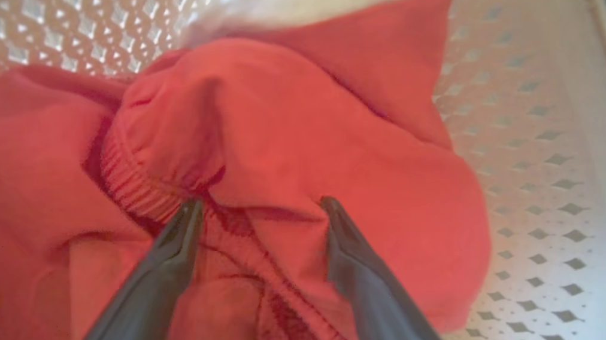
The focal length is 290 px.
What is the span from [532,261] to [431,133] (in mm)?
86

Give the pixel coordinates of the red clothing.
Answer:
[278,113]

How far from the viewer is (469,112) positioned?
16.2cm

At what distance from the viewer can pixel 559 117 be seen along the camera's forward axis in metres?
0.136

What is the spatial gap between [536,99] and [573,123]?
0.018 m

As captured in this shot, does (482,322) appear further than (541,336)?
Yes

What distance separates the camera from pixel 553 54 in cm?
12.7

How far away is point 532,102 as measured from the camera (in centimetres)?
14.1

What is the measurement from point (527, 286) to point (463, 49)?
0.408 feet

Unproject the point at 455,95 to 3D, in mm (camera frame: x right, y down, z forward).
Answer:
(80, -39, 163)

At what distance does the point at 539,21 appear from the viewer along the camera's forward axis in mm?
124

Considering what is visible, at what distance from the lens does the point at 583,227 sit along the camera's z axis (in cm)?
14.3

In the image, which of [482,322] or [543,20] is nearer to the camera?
[543,20]

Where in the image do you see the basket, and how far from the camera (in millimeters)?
(518, 173), 158 millimeters

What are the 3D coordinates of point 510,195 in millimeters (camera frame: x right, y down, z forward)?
(109, 13, 164)

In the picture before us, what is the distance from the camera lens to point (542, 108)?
0.139 meters

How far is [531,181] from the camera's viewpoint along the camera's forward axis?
6.09 inches

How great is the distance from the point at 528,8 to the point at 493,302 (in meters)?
0.144

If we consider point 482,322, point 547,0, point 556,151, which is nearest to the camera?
point 547,0
